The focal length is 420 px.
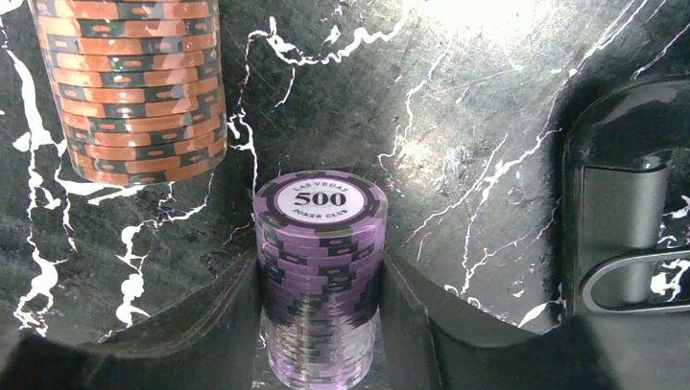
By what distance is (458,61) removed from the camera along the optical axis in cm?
12.8

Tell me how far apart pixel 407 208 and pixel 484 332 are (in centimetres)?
8.3

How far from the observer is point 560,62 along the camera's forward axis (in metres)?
0.130

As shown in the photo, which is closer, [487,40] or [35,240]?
[487,40]

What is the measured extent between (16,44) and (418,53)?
0.385ft

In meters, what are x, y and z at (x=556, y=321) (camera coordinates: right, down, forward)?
(0.094, 0.056, 0.187)

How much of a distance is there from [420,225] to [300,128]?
0.058 m

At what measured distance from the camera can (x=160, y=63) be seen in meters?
0.087

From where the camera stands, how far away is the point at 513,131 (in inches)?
5.51

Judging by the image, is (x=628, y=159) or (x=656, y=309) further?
(x=656, y=309)

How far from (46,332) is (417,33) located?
0.628ft

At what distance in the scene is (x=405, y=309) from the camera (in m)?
0.097

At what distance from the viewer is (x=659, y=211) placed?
132 mm

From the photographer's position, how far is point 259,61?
0.405 ft

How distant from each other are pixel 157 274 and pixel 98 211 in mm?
33

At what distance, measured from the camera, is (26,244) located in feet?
0.491

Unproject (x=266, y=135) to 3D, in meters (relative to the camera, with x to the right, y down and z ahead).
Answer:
(-0.026, -0.019, 0.135)

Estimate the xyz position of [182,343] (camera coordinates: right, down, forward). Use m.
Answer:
(-0.027, 0.025, 0.067)

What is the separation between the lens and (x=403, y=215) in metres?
0.154

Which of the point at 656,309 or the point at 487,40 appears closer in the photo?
the point at 487,40

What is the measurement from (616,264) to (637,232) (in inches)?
0.49
